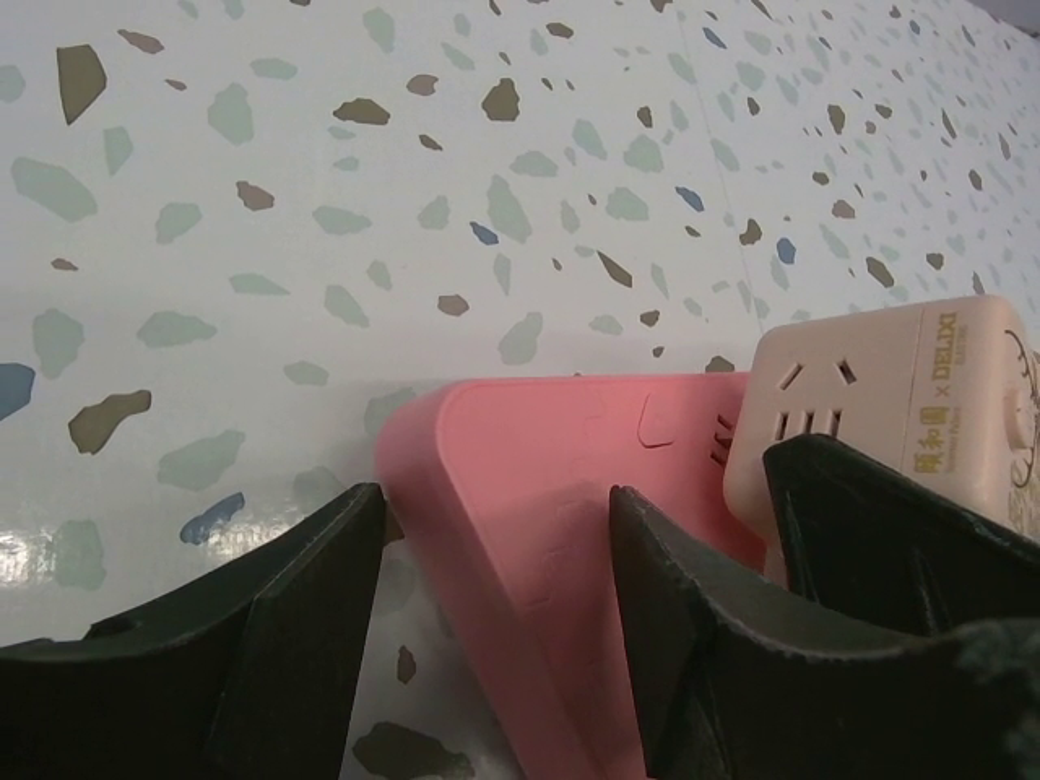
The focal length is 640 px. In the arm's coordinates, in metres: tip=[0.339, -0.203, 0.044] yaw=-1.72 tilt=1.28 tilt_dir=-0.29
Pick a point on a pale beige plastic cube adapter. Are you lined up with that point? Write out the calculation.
Pale beige plastic cube adapter: pixel (927, 385)
Where the gripper would land, going straight down: (495, 499)
Offset right in the picture ≈ 0.070 m
Offset up in the picture ≈ 0.017 m
Picture right, in the arm's axes = (cos(yaw), sin(yaw)) = (cos(-1.72), sin(-1.72)) = (-0.149, -0.989)
Picture up, in the arm's axes = (-sin(yaw), cos(yaw)) = (0.989, -0.149)
Move = offset right · picture right + offset up · picture up = 0.070 · (-0.149, -0.989) + 0.017 · (0.989, -0.149) = (0.006, -0.072) m
Goal = tip + move = (0.339, -0.203) + (0.006, -0.072) = (0.345, -0.275) m
Length of the move = √(0.006² + (-0.072)²) = 0.072 m
Lined up (within 0.02 m)? 0.072 ≥ 0.02, so no
